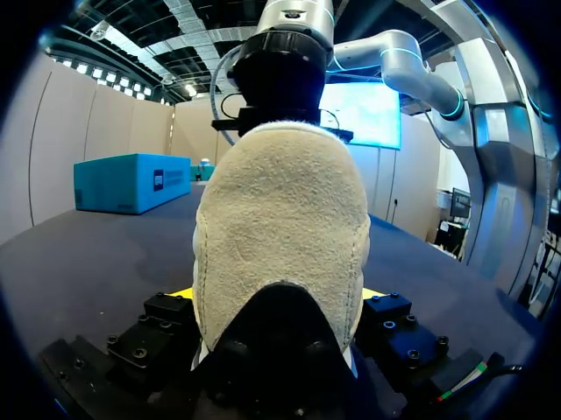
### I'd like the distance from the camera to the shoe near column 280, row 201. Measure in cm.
Roughly 6.6 cm.

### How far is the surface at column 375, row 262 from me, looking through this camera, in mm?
Roughly 230 mm.

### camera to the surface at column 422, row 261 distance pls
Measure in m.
Roughly 0.228 m.

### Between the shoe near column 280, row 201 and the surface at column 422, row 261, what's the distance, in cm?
Roughly 29.4 cm.

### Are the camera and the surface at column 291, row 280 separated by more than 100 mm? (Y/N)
N.

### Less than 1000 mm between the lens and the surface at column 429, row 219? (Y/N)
N.

